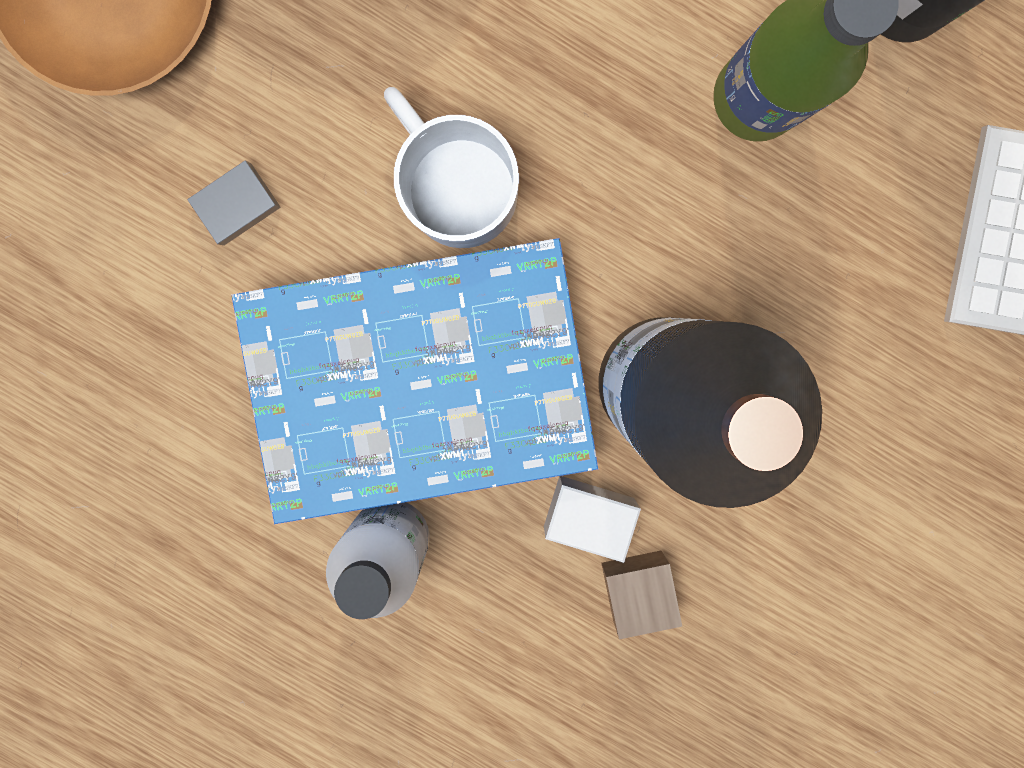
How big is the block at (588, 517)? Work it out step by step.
Actual size ≈ 5.5 cm
Edge pixels: (550, 506), (633, 531)
Size in pixels = √((633 − 550)² + (531 − 506)²) = 87 px
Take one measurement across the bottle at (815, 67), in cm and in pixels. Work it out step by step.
Actual size ≈ 5.7 cm
Edge pixels: (765, 21), (844, 93)
Size in pixels = √((844 − 765)² + (93 − 21)²) = 107 px
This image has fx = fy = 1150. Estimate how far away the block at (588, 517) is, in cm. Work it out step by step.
Distance = focal length × actual size / size in pixels = 1150 × 5.5 / 87 = 72.7 cm
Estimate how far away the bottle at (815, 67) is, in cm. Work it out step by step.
Distance = focal length × actual size / size in pixels = 1150 × 5.7 / 107 = 61.3 cm
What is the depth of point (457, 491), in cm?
71.6
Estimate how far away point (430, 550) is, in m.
0.78
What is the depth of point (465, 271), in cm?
70.7
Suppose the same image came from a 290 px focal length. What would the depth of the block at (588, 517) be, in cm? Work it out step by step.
Distance = focal length × actual size / size in pixels = 290 × 5.5 / 87 = 18.3 cm
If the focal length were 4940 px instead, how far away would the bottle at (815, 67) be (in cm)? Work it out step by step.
Distance = focal length × actual size / size in pixels = 4940 × 5.7 / 107 = 263.2 cm
